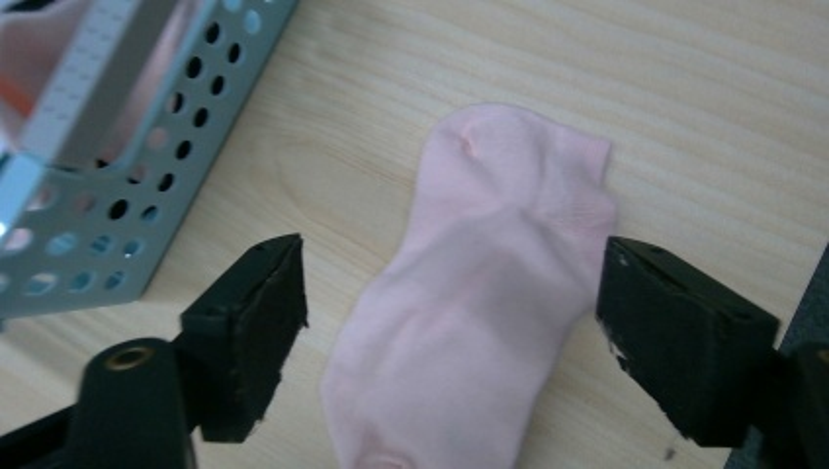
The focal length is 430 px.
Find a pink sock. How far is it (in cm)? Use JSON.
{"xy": [468, 311], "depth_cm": 17.2}
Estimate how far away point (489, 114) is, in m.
0.178
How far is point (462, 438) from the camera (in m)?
0.168
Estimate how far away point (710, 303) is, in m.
0.066
